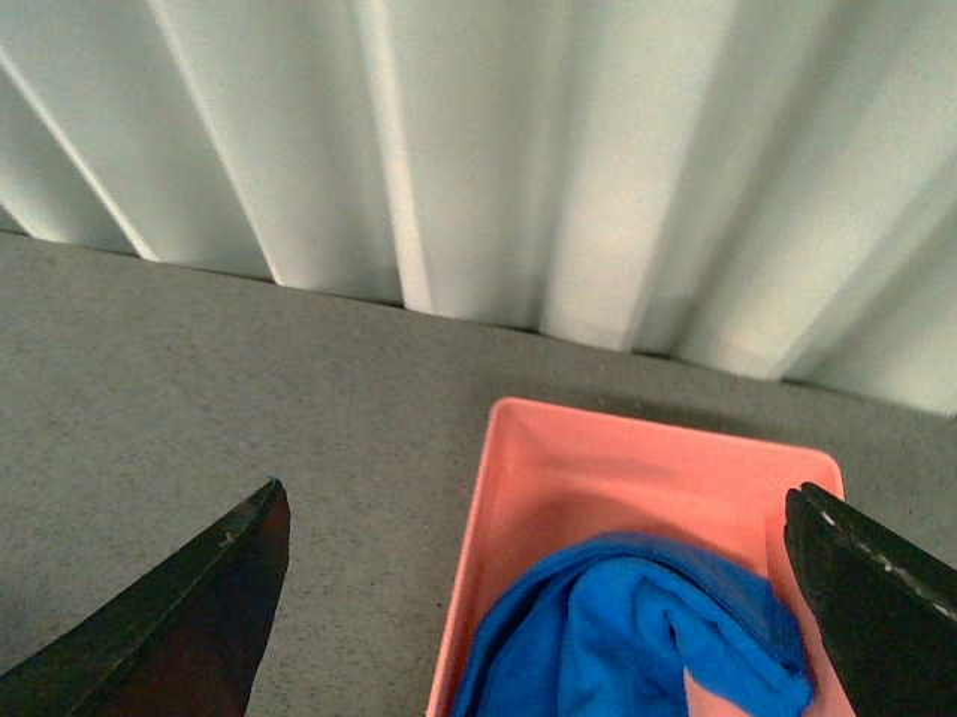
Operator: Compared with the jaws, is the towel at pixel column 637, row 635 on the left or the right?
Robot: From the hand's current position, the towel at pixel column 637, row 635 is to the right.
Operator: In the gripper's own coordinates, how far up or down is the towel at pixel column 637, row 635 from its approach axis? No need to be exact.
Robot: The up/down offset of the towel at pixel column 637, row 635 from the tool axis, in the end effector's frame, is 28 centimeters down.
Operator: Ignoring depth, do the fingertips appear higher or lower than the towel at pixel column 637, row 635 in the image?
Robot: In the image, the fingertips appear higher than the towel at pixel column 637, row 635.
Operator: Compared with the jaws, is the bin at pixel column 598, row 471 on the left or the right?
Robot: From the hand's current position, the bin at pixel column 598, row 471 is to the right.
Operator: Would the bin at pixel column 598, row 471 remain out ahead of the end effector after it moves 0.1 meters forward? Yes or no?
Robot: yes
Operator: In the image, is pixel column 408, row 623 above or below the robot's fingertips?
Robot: In the image, pixel column 408, row 623 is below the robot's fingertips.
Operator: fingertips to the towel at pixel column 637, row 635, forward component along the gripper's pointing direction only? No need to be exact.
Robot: Along the gripper's pointing direction, the towel at pixel column 637, row 635 lies ahead of the fingertips by 17 centimeters.
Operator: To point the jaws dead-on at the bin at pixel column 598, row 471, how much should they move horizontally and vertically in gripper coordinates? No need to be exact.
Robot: The sideways and vertical offset from the gripper's axis to the bin at pixel column 598, row 471 is 9 centimeters right and 26 centimeters down.
